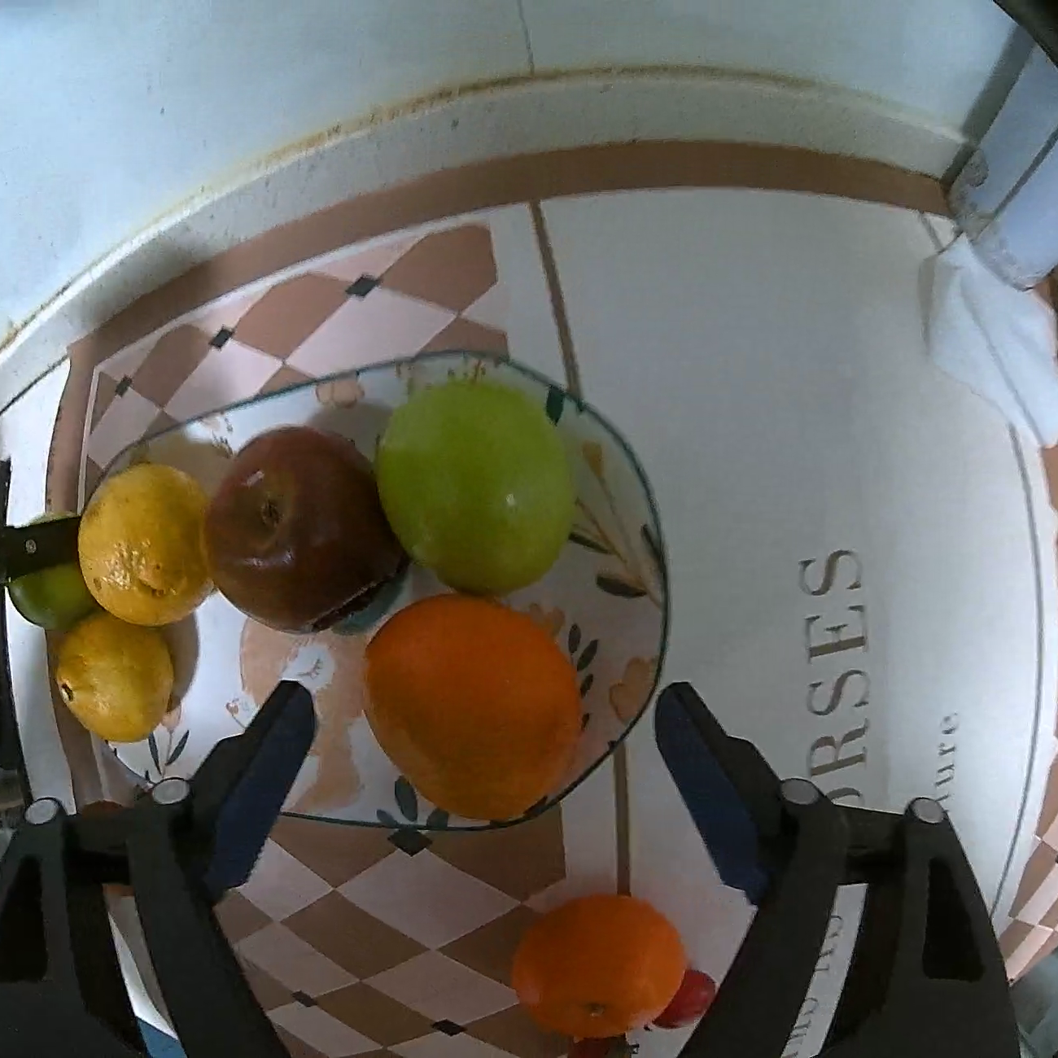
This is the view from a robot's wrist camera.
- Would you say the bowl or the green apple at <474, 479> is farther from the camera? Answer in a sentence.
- It would be the bowl.
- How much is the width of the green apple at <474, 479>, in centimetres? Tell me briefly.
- About 5.0 centimetres across.
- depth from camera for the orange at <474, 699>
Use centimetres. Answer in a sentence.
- Its depth is about 11.2 centimetres.
